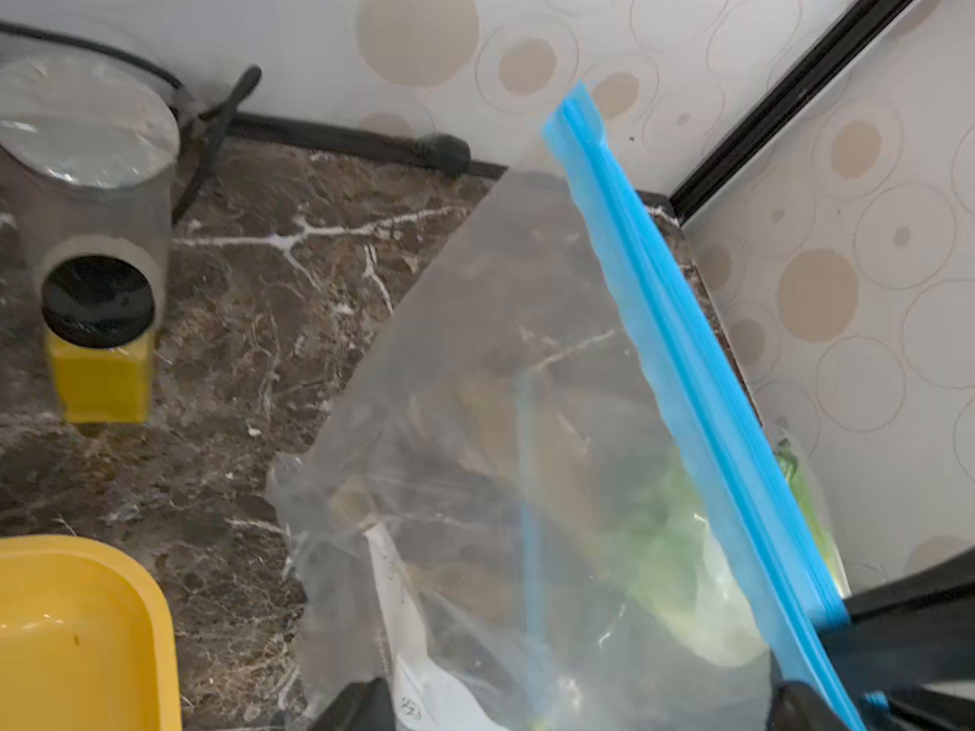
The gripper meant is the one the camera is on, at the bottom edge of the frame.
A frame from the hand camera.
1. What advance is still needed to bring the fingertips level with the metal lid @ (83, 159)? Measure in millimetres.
Something like 205 mm.
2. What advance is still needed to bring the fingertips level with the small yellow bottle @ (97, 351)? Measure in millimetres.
Something like 197 mm.
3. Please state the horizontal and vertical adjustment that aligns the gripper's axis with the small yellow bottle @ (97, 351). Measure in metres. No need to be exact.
It's 0.23 m left and 0.03 m down in the gripper's frame.
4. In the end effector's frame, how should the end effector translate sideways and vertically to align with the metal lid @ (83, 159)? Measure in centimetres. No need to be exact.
The alignment correction needed for the metal lid @ (83, 159) in the tool frame is 21 cm left and 5 cm up.
